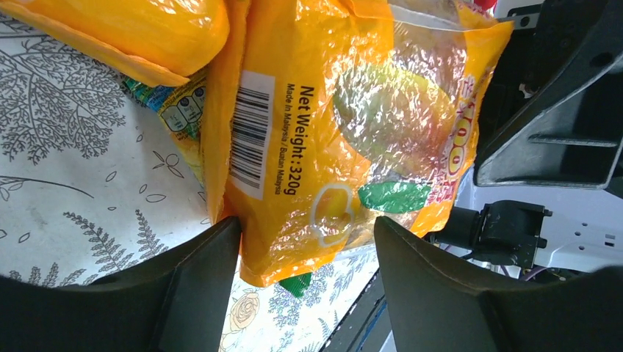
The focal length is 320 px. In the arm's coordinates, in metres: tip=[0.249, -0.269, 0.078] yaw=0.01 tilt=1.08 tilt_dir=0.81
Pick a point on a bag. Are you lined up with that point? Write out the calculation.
Bag: at (347, 144)
Where the gripper would land, going straight down: (308, 219)
Error right in the picture ≈ -0.002 m
Error up in the picture ≈ 0.036 m
Picture right, in the arm's axes = (cos(yaw), sin(yaw)) = (cos(0.01), sin(0.01)) = (1.000, 0.010)
Picture up, in the arm's axes = (-sin(yaw), cos(yaw)) = (-0.010, 1.000)
Move = error right × picture right + error up × picture up = -0.002 × (1.000, 0.010) + 0.036 × (-0.010, 1.000) = (-0.002, 0.036) m
Goal = tip + move = (0.249, -0.269) + (-0.002, 0.036) = (0.247, -0.233) m
Length of the move = √((-0.002)² + 0.036²) = 0.036 m
Lined up (within 0.02 m)? 0.036 ≥ 0.02, so no
